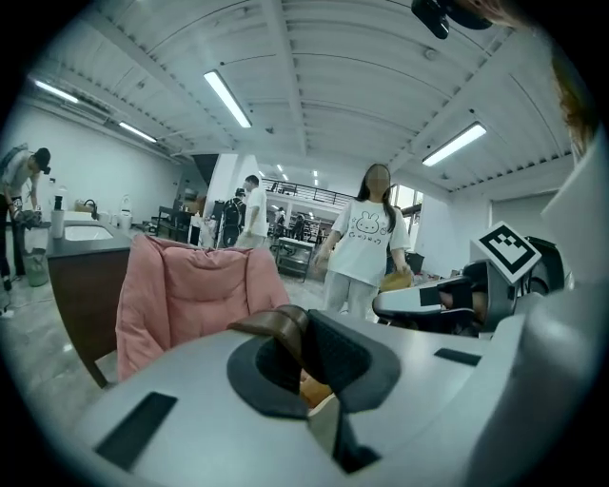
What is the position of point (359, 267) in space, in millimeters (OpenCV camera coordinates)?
(327, 156, 837)

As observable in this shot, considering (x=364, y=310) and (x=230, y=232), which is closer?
(x=364, y=310)

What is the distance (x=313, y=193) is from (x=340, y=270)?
3323 millimetres

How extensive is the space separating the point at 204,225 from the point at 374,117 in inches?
142.71

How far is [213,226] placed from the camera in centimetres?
293.3

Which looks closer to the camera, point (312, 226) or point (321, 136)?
point (321, 136)

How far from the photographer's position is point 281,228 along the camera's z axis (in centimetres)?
369.4

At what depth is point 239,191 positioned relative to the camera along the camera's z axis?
253.3cm

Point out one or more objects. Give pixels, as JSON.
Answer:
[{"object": "brown strap", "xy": [278, 326]}]

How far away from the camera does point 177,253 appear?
0.435 meters

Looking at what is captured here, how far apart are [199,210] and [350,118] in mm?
3870

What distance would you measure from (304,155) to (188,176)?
378.7cm

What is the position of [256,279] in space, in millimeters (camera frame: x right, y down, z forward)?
(-229, 173, 637)

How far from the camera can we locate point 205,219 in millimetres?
2846

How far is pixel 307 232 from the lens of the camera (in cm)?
389.6

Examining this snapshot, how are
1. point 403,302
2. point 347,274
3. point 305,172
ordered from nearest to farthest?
point 403,302, point 347,274, point 305,172

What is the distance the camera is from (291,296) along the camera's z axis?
2.103 meters

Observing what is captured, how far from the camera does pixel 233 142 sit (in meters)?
2.890
